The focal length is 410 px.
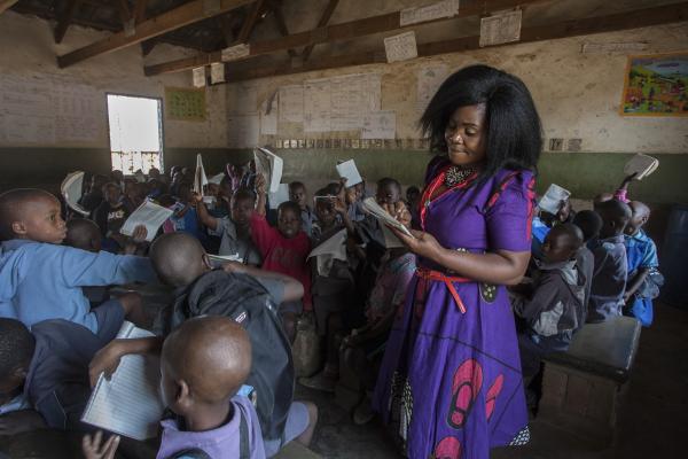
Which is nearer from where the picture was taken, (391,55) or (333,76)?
(391,55)

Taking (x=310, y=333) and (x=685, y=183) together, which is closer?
(x=310, y=333)

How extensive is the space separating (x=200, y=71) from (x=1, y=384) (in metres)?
6.26

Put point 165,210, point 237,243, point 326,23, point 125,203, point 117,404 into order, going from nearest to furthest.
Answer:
point 117,404 < point 165,210 < point 237,243 < point 125,203 < point 326,23

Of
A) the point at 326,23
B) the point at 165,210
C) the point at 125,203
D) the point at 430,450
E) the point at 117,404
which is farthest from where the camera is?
the point at 326,23

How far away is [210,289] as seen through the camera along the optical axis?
121 centimetres

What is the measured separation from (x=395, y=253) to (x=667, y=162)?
13.3 ft

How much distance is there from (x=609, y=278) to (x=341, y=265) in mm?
1666

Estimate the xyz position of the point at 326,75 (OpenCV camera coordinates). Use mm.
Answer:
(-329, -2851, 7535)

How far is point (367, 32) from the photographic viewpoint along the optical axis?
4762 mm

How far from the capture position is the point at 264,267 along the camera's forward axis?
8.79ft

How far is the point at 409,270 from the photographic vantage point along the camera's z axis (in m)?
2.11

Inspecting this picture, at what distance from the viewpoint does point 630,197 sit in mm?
4688

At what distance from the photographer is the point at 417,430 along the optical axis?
135 centimetres

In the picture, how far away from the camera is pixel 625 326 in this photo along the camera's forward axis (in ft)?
7.66

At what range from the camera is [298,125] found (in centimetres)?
815

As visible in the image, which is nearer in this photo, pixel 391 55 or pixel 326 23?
pixel 391 55

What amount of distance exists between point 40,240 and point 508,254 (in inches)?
69.9

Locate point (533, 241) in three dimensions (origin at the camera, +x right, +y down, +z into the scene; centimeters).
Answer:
(126, 8, 271)

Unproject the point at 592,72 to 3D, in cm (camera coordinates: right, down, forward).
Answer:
(296, -187, 487)

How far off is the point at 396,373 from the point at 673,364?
259 centimetres

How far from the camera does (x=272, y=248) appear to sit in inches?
106

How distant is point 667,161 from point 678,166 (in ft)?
0.37
